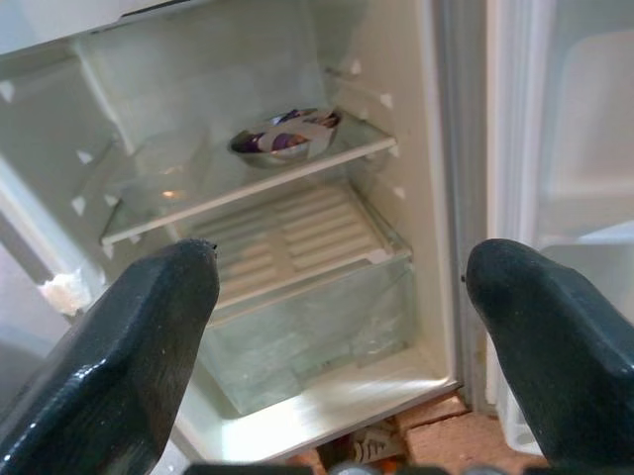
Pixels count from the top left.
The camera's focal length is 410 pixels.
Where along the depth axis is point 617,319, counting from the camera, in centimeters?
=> approx. 6.4 centimeters
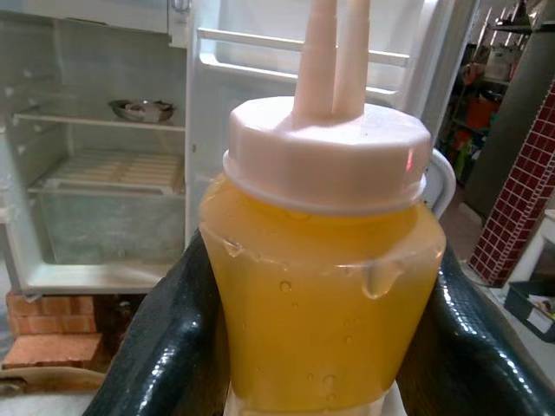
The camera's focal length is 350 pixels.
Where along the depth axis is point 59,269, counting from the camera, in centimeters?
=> approx. 90.1 centimeters
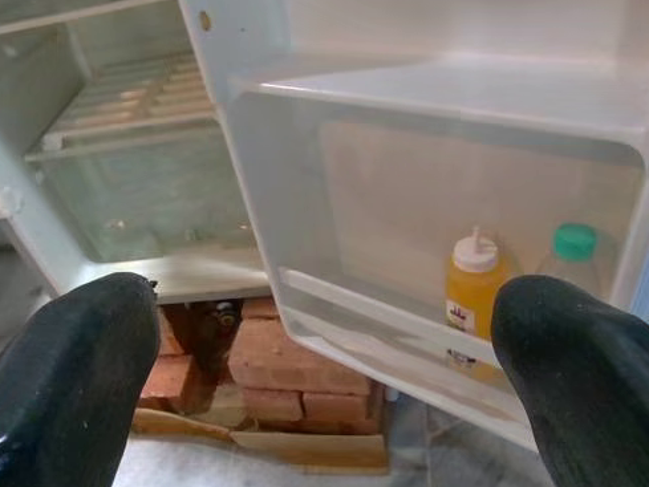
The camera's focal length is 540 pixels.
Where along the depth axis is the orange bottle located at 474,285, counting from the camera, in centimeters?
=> approx. 48.2 centimeters
